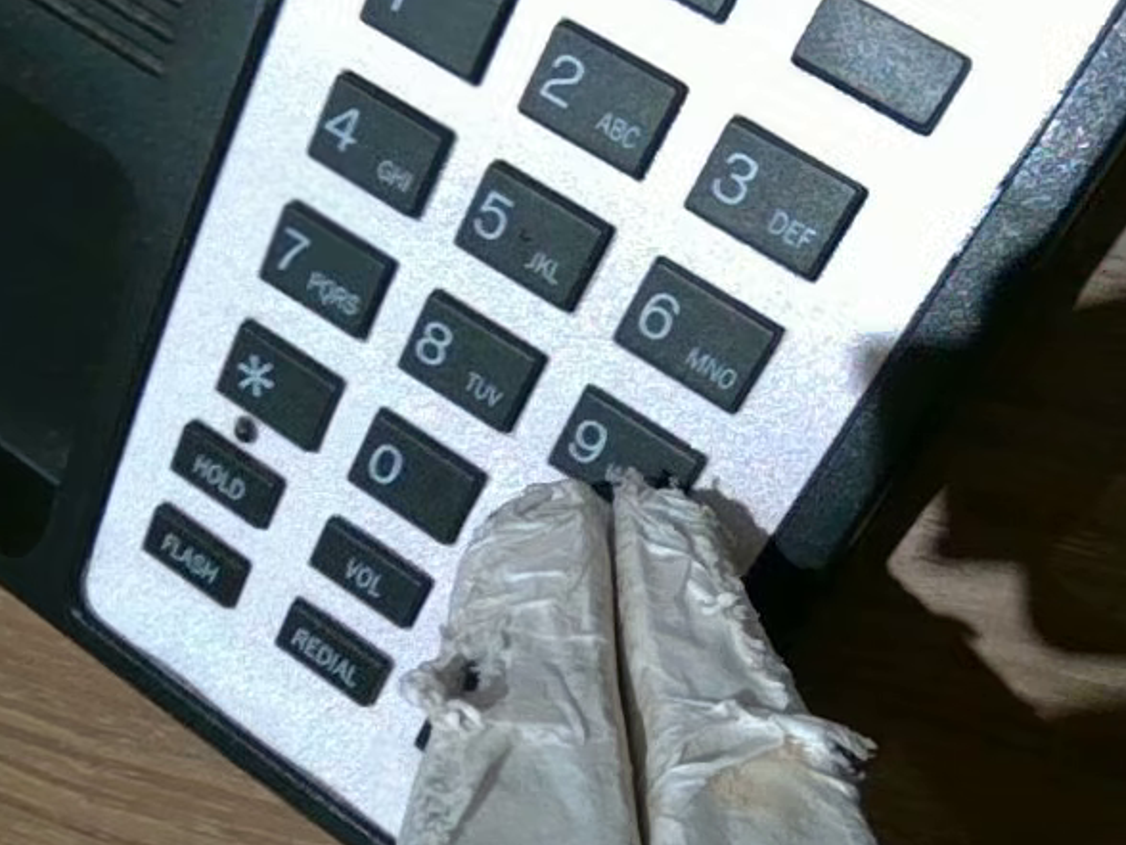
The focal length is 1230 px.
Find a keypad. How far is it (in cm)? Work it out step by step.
Pixel: (468, 359)
Edges: (416, 327), (528, 397)
Apparent span = sqrt((528 - 416)^2 + (397 - 327)^2) = 132 px
Physical span: about 1.4 cm
Distance = focal length * physical span / apparent span = 1230 * 1.4 / 132 = 13.0 cm
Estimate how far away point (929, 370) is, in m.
0.112
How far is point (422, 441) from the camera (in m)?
0.134
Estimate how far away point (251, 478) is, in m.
0.141
